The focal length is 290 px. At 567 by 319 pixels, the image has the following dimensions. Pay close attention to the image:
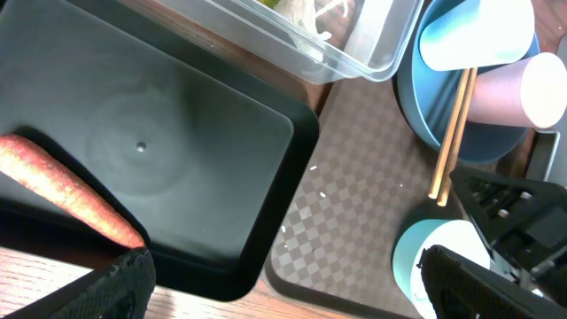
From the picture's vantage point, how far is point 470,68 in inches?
12.88

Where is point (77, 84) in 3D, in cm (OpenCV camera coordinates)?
(-16.9, -6.1, 23.1)

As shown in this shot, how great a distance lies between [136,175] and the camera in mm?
250

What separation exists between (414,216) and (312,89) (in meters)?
0.20

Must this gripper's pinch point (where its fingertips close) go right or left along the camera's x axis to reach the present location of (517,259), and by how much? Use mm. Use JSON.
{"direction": "right", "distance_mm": 160}

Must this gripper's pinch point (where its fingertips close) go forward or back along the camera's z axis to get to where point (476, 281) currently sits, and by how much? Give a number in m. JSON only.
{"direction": "back", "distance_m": 0.025}

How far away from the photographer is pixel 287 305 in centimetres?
30.9

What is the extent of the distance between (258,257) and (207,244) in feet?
0.17

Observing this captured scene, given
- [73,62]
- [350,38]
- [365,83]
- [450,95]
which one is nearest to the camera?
[73,62]

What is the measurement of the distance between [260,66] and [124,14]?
0.389 ft

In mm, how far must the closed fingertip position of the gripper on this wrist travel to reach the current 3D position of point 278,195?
188

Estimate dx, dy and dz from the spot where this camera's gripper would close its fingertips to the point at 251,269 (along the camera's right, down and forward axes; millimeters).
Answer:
(-31, 68, 171)

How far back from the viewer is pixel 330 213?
0.32 metres

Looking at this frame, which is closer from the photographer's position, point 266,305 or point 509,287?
point 509,287

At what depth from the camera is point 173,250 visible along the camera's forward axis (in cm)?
26.4

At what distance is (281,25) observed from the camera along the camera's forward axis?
0.624 ft

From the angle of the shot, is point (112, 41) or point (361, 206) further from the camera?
point (361, 206)

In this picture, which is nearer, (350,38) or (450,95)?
(350,38)

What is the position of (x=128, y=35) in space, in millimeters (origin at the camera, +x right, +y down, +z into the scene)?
(-132, -106, 240)

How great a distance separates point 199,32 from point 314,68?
0.11 meters

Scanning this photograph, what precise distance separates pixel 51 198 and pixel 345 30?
0.31 metres

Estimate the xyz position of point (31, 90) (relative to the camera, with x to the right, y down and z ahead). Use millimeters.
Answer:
(-198, -54, 221)

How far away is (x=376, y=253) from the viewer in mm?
341

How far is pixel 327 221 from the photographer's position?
31.6 cm

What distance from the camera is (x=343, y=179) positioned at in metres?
0.32

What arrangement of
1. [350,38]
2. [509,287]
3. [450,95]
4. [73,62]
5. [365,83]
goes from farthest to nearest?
[450,95] > [365,83] > [350,38] > [73,62] > [509,287]

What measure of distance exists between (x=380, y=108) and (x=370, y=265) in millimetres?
184
